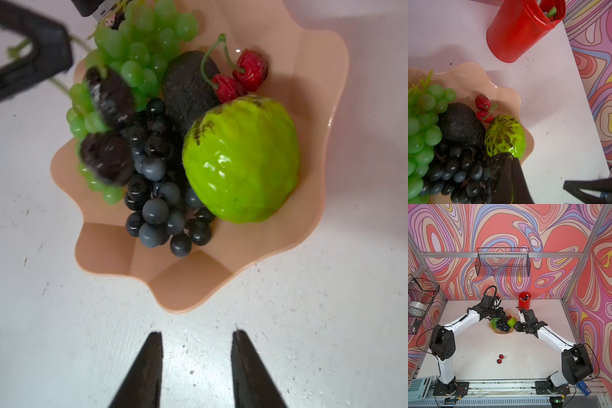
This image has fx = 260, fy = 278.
What is the distance between the camera and the point at (115, 193)? Round it. Tell me briefly. -> I'd say 24 cm.
Determine the distance from the bowl located at (189, 287) to the point at (398, 119). Round it. Tell me briefly. -> Close to 19 cm.
Relative to the camera, is the point at (269, 255) farther off than the point at (178, 269)? -> nope
How far does the bowl located at (189, 287) lie from the point of view of this shot? Round it. Tell me briefly. -> That's 18 cm.
Between the point at (407, 115) and the point at (269, 255), what's the distance? Round it. Tell me briefly. -> Best guess: 14 cm.
The point at (398, 119) is how far from the camera? Round it. Tell me briefly. -> Looks like 19 cm.
How far away does the point at (407, 115) sit from the point where this was shot? Round it. Tell me briefly. -> 19 cm or so.
how much further is the point at (100, 330) than the point at (174, 107) from the cam
Round it. Tell me briefly. -> That's about 8 cm.
